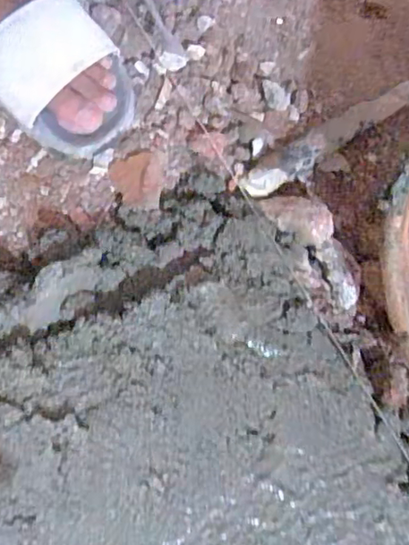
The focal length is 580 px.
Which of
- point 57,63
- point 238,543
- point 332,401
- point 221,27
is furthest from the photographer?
point 221,27

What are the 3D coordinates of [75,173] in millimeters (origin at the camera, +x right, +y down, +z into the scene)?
(-109, -84, 476)

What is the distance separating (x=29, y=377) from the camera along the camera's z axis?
37.6 cm

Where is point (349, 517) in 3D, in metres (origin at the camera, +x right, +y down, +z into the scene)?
(0.087, 0.148, 0.385)

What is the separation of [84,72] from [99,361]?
249 mm

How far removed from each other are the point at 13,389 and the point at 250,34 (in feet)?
1.35

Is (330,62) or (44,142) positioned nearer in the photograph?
(44,142)

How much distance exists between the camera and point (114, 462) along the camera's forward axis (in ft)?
1.21

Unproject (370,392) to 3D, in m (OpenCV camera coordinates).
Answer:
(0.110, 0.078, 0.415)

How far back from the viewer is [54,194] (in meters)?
0.47

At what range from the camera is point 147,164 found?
1.539 feet

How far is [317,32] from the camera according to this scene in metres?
0.59

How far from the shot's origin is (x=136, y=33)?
530 millimetres

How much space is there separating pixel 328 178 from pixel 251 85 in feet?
0.38

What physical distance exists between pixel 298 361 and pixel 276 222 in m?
0.11

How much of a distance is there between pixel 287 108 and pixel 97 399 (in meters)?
0.32

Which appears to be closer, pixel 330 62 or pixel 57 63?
pixel 57 63

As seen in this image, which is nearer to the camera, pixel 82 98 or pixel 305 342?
pixel 305 342

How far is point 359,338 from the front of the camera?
0.47m

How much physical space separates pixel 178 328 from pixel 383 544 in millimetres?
177

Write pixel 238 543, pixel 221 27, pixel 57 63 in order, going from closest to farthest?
pixel 238 543 < pixel 57 63 < pixel 221 27

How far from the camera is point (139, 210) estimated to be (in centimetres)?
45.3

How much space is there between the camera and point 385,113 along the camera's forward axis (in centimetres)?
53.7
